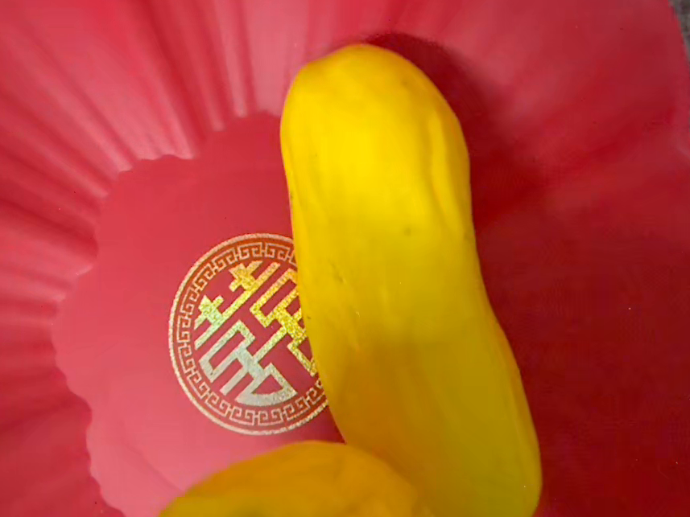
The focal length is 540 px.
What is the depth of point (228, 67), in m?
0.174
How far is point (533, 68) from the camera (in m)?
0.146
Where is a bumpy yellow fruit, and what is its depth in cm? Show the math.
Pixel: (412, 351)
Edges: (306, 322), (481, 280)
Apparent size = √((481 - 306)² + (322 - 280)²) = 180 px
True size ≈ 4.4 cm
Distance = focal length · true size / apparent size = 540 · 4.4 / 180 = 13.2 cm
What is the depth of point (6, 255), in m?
0.170
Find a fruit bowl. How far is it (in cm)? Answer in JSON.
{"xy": [10, 345], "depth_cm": 17.1}
